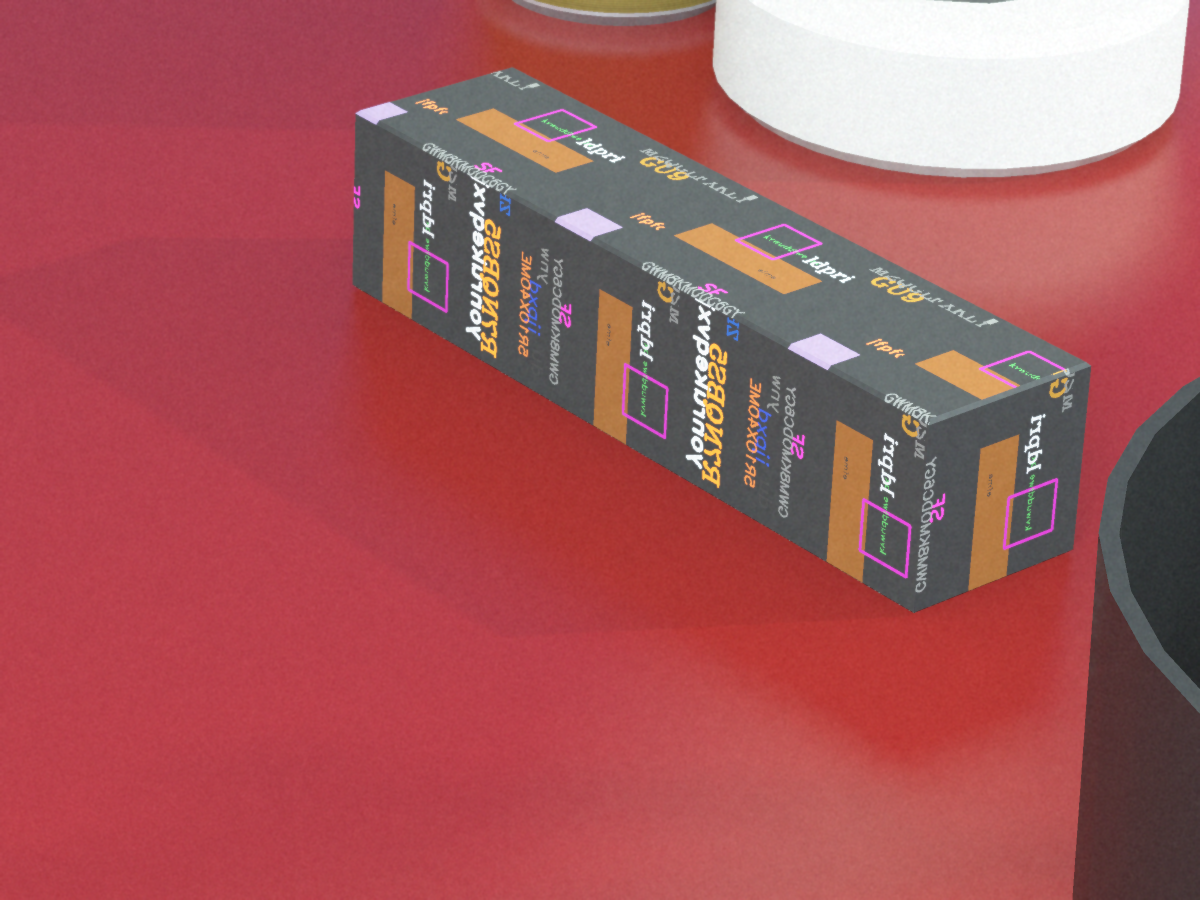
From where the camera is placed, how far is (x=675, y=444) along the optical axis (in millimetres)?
938

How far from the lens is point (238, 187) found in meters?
1.06

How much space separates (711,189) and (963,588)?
112mm

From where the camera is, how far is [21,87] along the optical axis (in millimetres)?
1101

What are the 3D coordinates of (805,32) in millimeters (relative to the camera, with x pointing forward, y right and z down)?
(1072, 47, -95)

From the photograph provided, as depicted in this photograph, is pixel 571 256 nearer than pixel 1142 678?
No

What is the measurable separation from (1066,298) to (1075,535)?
0.11 meters

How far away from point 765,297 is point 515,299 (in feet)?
0.22

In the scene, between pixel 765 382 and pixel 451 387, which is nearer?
pixel 765 382

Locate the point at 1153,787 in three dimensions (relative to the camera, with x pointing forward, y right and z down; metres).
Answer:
(0.657, 0.077, 0.047)

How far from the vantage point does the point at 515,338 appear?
0.97 m

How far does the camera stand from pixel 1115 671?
26.33 inches

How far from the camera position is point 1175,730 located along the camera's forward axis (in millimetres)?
648

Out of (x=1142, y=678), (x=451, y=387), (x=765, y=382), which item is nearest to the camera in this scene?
(x=1142, y=678)

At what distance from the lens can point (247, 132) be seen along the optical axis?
1.08 metres

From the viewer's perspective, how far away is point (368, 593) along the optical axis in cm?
89.4

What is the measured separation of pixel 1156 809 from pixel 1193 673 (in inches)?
3.86
